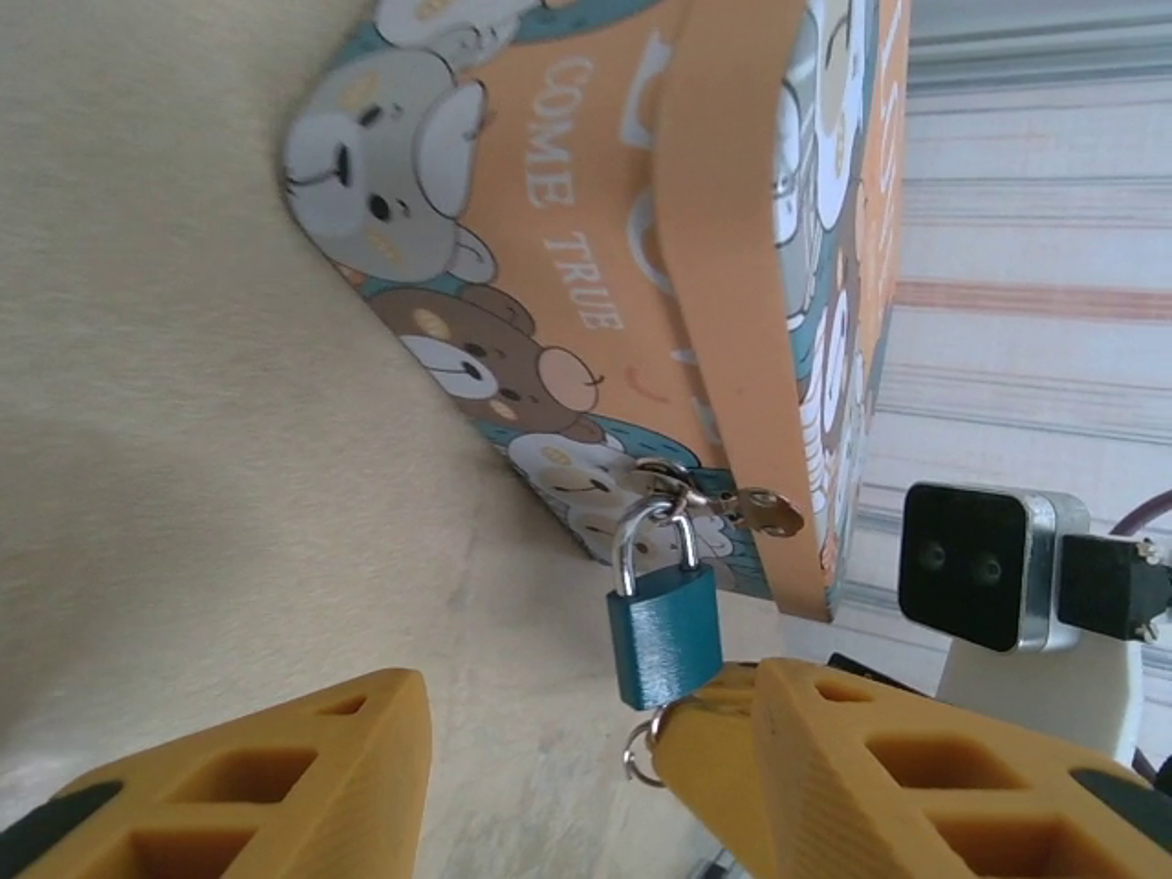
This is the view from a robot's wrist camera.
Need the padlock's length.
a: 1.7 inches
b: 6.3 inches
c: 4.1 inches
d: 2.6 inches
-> a
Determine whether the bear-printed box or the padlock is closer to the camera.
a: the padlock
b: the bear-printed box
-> b
